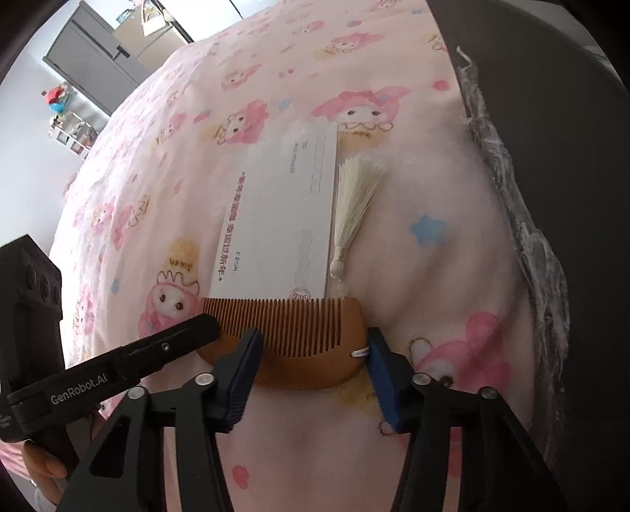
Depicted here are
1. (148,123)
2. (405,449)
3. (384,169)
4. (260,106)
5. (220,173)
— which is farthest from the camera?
(148,123)

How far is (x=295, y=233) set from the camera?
144 millimetres

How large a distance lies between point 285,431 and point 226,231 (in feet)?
0.461

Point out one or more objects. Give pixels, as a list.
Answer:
- black box [551,118]

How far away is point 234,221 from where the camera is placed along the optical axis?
0.173 meters

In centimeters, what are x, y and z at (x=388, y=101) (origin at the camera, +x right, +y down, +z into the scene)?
(6.3, -13.8, 15.7)

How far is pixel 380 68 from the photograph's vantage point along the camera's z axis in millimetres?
174

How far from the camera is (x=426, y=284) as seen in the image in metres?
0.106

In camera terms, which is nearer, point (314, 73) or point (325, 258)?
point (325, 258)

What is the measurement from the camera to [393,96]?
15.6 centimetres

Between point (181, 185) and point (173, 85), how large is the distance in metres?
0.530

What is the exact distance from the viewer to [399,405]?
65 mm

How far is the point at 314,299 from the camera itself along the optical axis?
0.123 metres

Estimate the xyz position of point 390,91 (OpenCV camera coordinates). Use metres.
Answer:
(0.067, -0.154, 0.160)

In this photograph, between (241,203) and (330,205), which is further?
(241,203)

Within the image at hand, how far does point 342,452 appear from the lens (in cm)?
9.7

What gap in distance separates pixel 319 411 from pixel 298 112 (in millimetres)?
243

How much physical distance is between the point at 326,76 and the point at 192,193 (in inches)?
7.59
